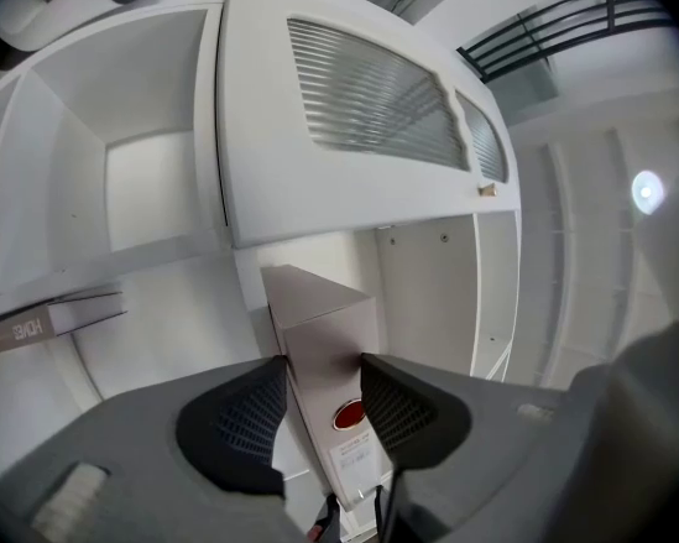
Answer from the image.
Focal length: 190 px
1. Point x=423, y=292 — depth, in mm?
~380 millimetres
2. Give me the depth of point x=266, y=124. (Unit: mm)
~98 millimetres
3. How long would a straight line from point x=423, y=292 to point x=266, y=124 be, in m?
~0.39 metres
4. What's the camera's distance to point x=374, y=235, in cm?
~47 centimetres
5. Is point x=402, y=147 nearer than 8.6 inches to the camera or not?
yes
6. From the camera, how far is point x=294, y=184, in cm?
~11 centimetres
